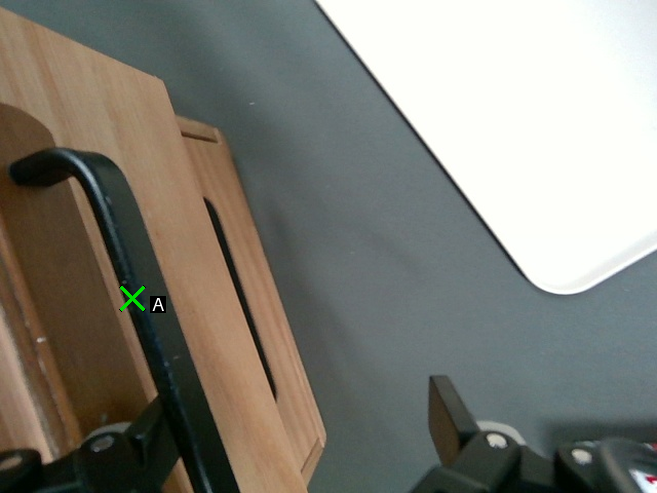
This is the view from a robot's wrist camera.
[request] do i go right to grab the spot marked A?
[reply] nope
